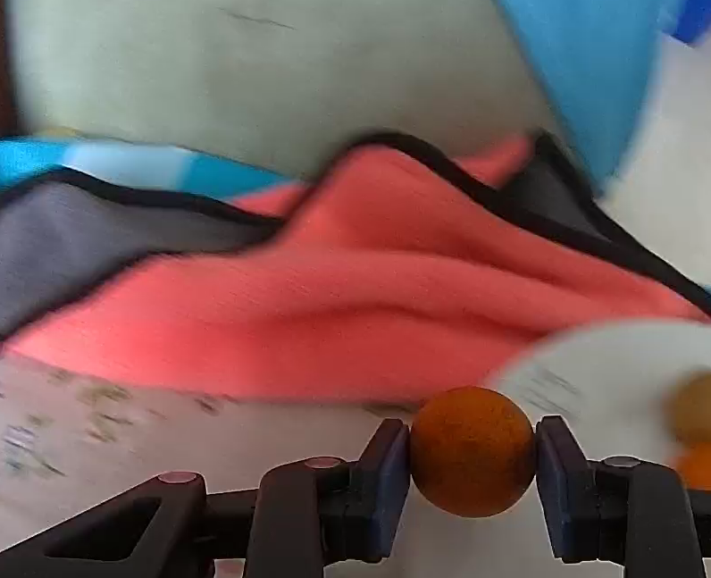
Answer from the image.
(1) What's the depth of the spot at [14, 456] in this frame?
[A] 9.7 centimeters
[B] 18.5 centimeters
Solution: B
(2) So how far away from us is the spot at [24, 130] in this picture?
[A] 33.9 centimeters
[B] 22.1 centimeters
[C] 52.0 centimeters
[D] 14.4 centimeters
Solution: A
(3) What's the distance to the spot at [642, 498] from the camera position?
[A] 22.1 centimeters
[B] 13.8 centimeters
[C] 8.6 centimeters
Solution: C
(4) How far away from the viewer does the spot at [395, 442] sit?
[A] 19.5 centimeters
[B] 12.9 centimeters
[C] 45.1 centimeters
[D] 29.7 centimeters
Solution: B
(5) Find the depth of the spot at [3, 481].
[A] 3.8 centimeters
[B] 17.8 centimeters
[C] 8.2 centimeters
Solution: B
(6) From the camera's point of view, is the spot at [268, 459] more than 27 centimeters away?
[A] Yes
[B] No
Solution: B
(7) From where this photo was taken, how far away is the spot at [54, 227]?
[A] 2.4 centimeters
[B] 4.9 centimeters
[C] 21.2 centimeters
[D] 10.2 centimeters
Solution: C
